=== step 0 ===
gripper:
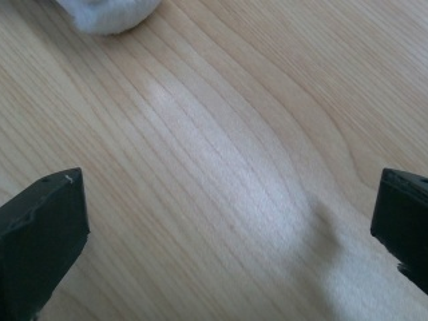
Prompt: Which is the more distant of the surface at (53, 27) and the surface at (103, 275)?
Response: the surface at (53, 27)

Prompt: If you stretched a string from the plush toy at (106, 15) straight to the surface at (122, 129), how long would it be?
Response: about 2.0 inches

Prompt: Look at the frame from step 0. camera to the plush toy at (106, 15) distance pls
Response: about 4.9 inches

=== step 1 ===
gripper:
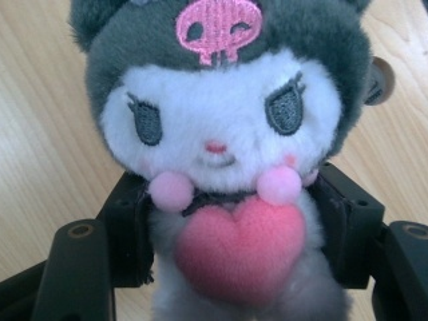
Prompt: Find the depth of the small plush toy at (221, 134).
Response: about 2.7 inches

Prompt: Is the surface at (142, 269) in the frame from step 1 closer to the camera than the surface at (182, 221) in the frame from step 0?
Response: yep

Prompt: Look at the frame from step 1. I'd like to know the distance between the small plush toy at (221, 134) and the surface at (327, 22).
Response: about 1.3 inches

